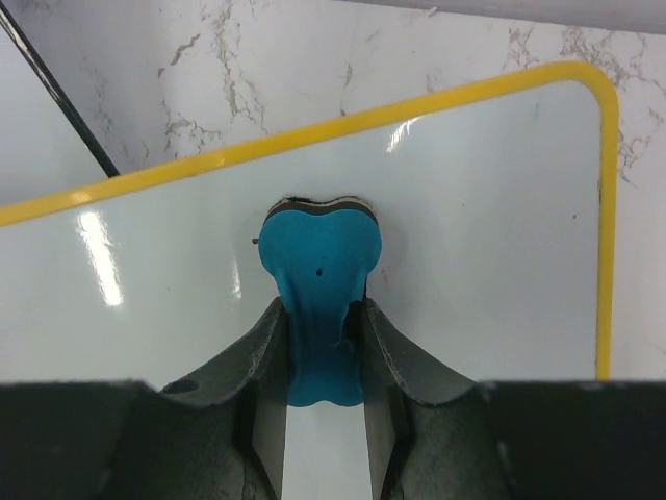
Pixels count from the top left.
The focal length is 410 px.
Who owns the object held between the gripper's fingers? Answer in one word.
Unknown
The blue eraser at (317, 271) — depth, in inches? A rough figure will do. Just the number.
5
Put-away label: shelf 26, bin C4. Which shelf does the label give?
The label gives shelf 26.
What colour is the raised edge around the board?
The raised edge is yellow.
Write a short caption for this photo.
Gripper holding a blue object over a white board
